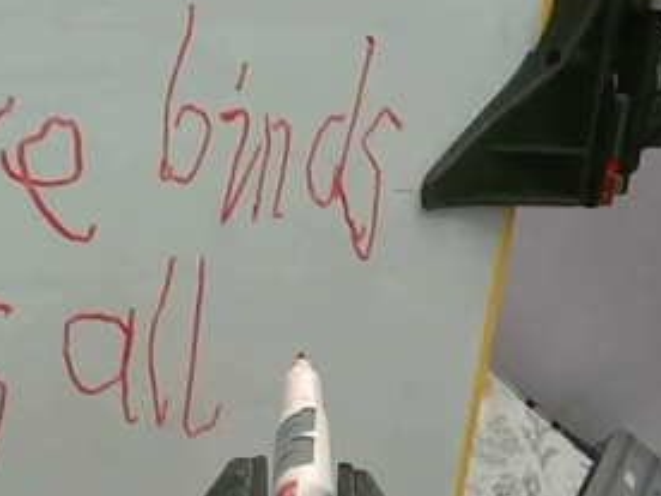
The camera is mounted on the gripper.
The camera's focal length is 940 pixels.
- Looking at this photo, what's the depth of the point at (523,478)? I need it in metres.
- About 0.732 metres.
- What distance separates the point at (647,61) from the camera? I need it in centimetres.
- About 41.6 centimetres.
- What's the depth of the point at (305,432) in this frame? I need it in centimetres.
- About 16.5 centimetres.
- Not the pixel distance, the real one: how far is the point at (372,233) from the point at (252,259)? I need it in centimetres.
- About 5.8 centimetres.
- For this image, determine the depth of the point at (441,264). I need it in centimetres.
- About 41.6 centimetres.
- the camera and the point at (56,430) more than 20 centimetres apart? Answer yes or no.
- Yes.
